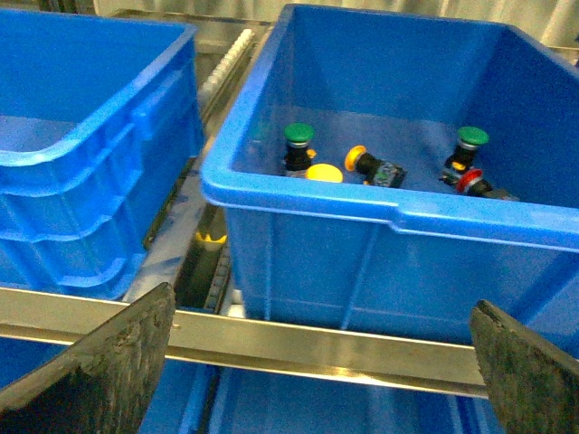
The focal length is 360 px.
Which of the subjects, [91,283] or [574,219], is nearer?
[574,219]

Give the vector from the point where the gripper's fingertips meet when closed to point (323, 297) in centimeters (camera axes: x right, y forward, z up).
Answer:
(1.8, 18.3, -3.9)

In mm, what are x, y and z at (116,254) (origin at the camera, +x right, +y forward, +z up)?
(-155, 322, -29)

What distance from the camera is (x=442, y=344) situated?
0.932 feet

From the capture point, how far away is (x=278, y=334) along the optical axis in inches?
11.70

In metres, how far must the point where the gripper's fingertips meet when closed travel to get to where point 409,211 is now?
0.113

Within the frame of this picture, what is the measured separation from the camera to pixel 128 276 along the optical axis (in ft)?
1.090

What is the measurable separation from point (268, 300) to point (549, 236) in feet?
0.636

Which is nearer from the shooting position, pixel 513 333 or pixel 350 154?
pixel 513 333

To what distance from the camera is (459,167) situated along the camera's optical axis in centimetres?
50.8

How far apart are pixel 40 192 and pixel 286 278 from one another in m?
0.179

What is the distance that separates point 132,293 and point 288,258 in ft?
0.521

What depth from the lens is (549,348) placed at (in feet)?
0.246

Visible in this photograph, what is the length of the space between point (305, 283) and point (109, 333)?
206 mm

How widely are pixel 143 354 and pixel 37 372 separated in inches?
0.79

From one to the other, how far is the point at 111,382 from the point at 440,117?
687 mm

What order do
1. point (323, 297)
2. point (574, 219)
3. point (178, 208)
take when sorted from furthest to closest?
point (178, 208), point (323, 297), point (574, 219)

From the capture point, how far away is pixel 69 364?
67 millimetres

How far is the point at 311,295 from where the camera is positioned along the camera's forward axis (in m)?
0.285

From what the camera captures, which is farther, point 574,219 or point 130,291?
point 130,291

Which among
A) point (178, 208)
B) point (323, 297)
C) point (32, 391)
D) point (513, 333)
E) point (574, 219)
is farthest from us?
point (178, 208)

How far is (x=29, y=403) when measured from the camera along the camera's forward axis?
0.190 feet

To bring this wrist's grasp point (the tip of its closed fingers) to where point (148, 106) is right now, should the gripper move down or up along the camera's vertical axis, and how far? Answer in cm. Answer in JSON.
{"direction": "up", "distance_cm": 12.6}

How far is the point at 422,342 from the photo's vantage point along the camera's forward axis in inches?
11.24

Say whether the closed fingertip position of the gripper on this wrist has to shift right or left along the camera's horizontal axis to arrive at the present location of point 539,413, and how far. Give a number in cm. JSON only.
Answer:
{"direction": "right", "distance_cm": 4.4}

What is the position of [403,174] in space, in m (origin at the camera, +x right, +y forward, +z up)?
(0.154, 0.484, 0.063)

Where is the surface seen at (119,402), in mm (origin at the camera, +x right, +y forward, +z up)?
(-35, 74, -38)
